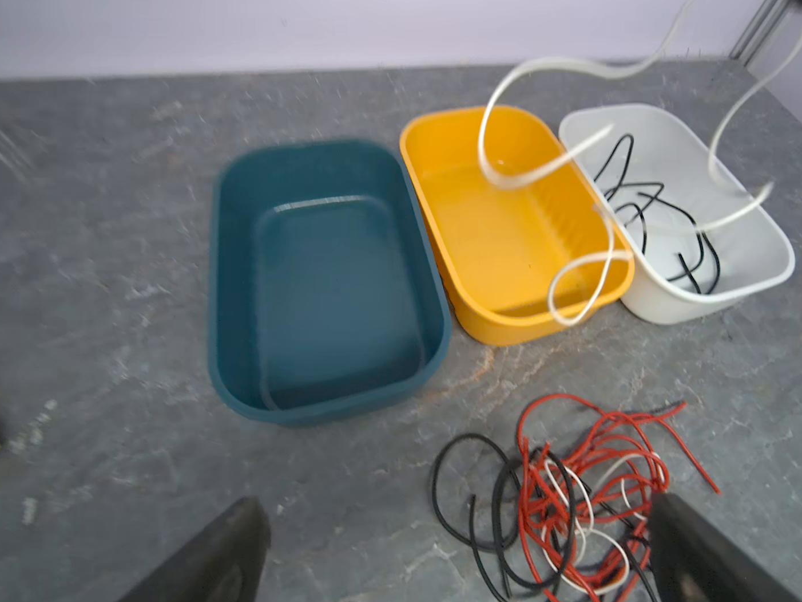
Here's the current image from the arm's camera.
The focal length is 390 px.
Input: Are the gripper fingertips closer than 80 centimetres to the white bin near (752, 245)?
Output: yes
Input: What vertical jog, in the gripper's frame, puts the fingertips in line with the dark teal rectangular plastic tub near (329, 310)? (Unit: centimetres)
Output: Shift 7.5 centimetres down.
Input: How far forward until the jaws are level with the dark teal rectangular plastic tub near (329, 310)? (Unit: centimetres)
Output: 24.7 centimetres ahead.
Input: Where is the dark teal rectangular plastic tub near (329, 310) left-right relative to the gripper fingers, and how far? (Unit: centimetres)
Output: From here, 10.4 centimetres to the left.
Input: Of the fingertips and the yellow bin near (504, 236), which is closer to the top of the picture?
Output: The yellow bin near (504, 236) is closer to the top edge than the fingertips.
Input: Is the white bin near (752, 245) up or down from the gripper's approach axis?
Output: You'd move down.
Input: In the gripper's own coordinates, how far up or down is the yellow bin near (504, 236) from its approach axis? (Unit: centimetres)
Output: Go 4.0 centimetres down.
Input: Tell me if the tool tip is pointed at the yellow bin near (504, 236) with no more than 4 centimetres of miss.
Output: no
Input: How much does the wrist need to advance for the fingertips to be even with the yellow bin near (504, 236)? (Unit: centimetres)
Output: 33.7 centimetres more.
